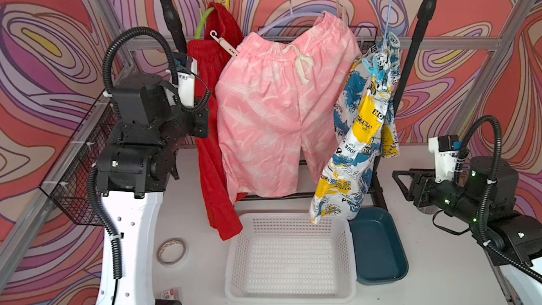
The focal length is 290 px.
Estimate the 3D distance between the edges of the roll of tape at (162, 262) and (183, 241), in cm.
8.8
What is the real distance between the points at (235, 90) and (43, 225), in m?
0.485
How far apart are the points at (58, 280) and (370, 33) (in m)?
1.086
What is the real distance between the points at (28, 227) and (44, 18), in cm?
45.8
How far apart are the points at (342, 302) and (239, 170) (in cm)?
45.3
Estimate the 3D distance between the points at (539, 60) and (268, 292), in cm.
99.8
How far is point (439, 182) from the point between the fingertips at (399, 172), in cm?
11.0
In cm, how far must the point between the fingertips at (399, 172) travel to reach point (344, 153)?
14.7
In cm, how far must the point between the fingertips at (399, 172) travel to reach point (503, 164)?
21.9
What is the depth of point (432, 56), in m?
0.976
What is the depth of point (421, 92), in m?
1.080
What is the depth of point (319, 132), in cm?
88.7
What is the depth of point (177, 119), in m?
0.485
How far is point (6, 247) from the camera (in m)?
0.540
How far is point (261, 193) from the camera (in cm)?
91.3
